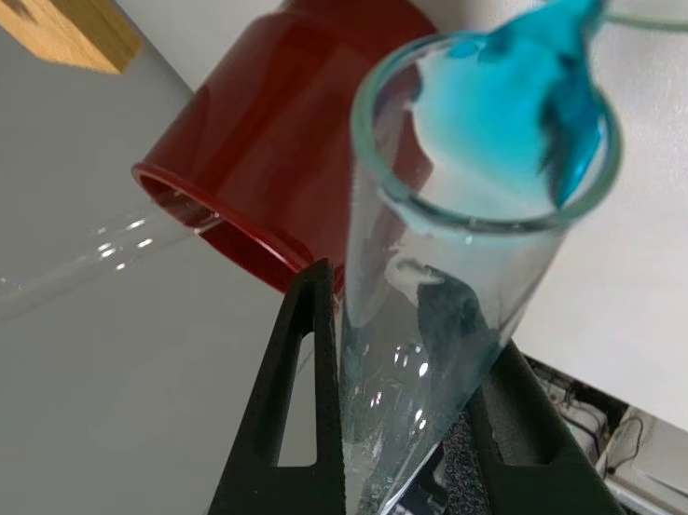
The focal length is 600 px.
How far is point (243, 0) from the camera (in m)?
0.247
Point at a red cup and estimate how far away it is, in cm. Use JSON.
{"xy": [250, 153], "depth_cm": 17.1}
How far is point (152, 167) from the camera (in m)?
0.175
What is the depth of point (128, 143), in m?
0.375
